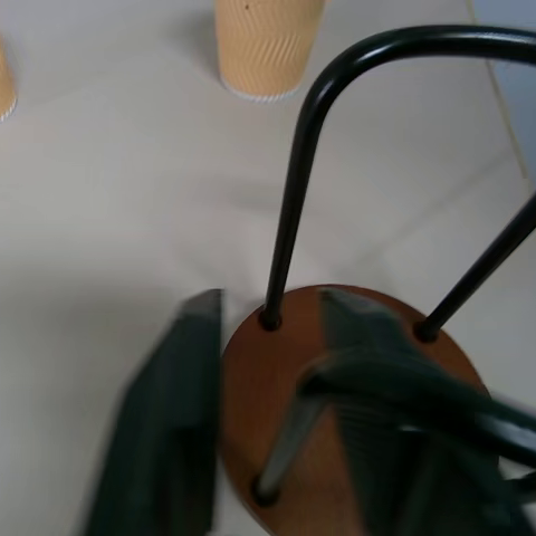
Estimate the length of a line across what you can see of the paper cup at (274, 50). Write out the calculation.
Actual size ≈ 5.4 cm
Edges: (218, 50), (309, 50)
Size in the image = 309 - 218 = 91 px
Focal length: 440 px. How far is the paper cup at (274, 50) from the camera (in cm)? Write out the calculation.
Depth = focal length × actual size / size in the image = 440 × 5.4 / 91 = 26.1 cm
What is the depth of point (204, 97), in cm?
27.8
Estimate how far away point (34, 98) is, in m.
0.275
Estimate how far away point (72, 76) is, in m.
0.287
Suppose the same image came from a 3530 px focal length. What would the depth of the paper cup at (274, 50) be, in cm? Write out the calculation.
Depth = focal length × actual size / size in the image = 3530 × 5.4 / 91 = 209.5 cm
